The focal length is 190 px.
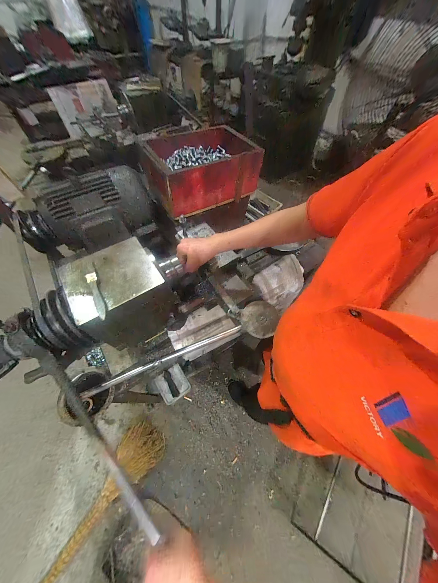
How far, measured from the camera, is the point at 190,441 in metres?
1.08

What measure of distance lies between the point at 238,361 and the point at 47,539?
3.951ft

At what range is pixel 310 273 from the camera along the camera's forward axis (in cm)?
88.4

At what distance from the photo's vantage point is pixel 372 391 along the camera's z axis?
0.582 feet

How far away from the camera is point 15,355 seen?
1.220ft

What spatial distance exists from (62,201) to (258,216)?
2.589 ft

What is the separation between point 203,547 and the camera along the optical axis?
858 mm

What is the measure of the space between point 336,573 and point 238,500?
47.9 centimetres

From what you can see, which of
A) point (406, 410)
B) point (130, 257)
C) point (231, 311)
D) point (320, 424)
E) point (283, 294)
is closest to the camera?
point (406, 410)

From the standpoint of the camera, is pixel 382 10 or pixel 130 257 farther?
pixel 382 10

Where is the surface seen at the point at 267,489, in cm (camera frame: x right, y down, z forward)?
(25.4, 104.1, 100.4)

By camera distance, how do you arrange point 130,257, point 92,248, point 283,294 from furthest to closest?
point 283,294 → point 92,248 → point 130,257

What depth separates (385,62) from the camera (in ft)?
2.54

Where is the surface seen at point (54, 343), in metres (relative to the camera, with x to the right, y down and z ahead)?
(-0.342, 0.108, 0.398)

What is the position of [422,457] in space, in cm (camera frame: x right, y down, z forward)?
(15.3, 12.5, 14.4)

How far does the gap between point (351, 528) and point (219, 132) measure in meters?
1.92

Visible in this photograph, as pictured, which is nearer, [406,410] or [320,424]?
[406,410]

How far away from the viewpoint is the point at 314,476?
102.7 centimetres

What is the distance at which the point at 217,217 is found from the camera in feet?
3.11

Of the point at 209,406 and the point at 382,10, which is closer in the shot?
the point at 382,10

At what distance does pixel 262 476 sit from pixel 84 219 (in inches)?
57.14

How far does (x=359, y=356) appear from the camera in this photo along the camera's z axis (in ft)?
0.64

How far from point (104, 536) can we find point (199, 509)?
1.381 feet
